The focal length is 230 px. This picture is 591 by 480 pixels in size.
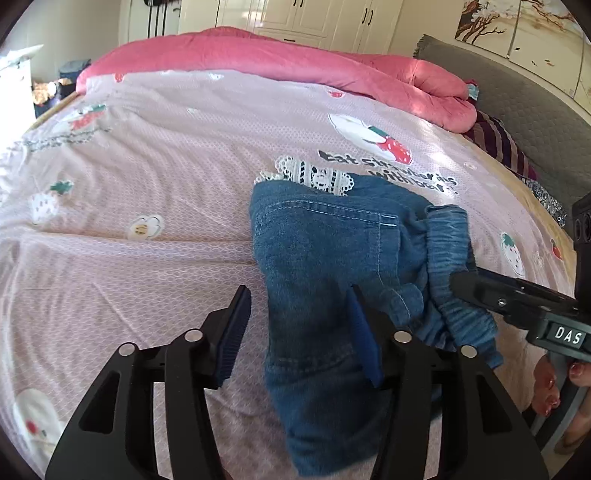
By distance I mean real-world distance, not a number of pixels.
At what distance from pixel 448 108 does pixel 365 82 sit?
51.3 centimetres

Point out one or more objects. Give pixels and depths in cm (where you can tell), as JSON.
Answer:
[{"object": "pink strawberry-print sheet", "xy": [145, 175], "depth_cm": 20.3}, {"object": "rolled pink quilt", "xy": [259, 54], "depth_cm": 47.6}, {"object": "striped pillow", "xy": [499, 145]}, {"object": "waistband", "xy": [450, 251], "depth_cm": 13.1}]

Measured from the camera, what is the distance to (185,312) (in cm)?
13.1

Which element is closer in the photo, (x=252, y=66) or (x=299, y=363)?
(x=299, y=363)

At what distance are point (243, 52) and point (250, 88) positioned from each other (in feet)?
0.623

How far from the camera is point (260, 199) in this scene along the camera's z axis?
15.7cm

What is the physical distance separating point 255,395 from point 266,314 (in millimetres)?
53

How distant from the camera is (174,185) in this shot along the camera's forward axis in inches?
8.03

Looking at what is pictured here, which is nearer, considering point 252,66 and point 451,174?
point 451,174

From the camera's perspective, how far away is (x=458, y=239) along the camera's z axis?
0.130 metres

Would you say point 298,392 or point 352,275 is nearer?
point 298,392

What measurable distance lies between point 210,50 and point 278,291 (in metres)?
0.680

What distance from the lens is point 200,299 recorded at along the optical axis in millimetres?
139

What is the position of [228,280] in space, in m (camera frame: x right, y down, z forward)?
(-0.046, 0.028, 0.153)

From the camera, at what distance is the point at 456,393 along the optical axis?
48mm

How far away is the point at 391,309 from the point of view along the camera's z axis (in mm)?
115

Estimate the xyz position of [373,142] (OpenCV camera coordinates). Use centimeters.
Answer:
(13.0, -16.2, 35.2)

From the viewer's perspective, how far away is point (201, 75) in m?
0.430
